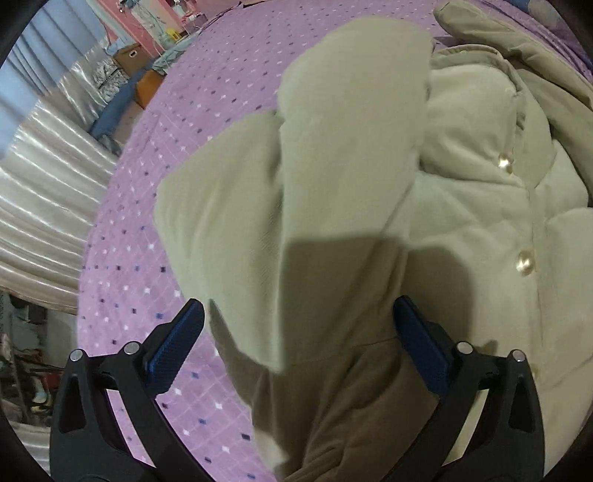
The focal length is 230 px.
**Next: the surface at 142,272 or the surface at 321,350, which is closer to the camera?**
the surface at 321,350

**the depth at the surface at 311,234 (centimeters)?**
11.1 cm

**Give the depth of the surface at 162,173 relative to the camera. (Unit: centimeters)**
29.7 cm

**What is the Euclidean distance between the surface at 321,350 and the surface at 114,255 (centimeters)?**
34.5 cm

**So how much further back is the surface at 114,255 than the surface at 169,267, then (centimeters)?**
5.0 cm

